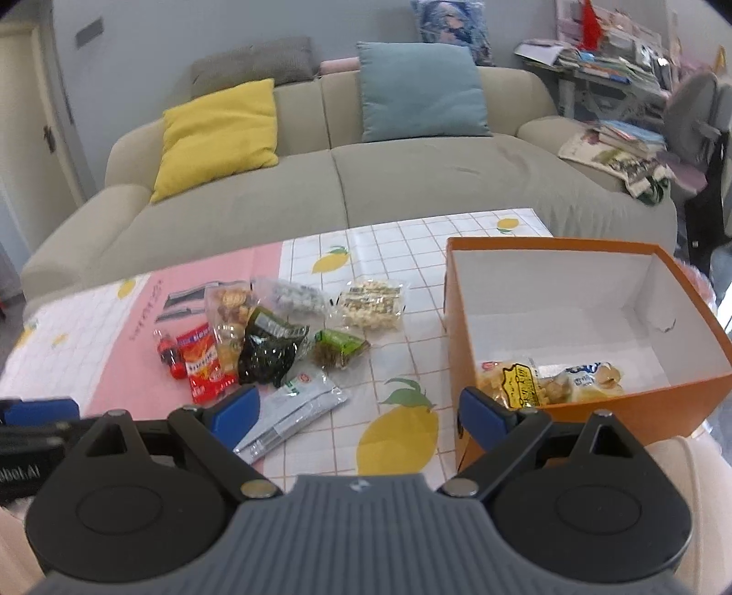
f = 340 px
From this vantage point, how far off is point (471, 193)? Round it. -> ~0.70 metres
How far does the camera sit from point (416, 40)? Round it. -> ~1.11 metres
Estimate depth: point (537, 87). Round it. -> ~1.10 metres
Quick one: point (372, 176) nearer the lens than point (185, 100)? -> Yes
